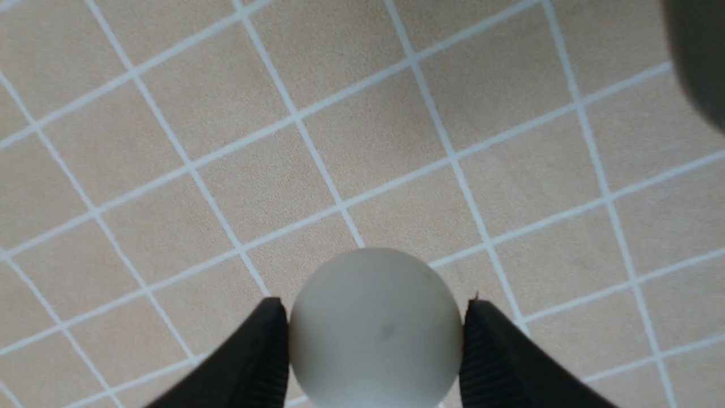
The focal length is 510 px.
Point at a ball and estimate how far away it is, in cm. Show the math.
Position in the image: (376, 327)
Opposite edges: (289, 328), (462, 328)
Span in pixels = 462 - 289 = 173 px
Physical span ~ 3.7 cm
Distance from the camera = focal length * physical span / span in pixels = 510 * 3.7 / 173 = 10.9 cm
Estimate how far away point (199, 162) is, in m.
0.20
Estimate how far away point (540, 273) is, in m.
0.20
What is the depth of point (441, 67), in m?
0.18
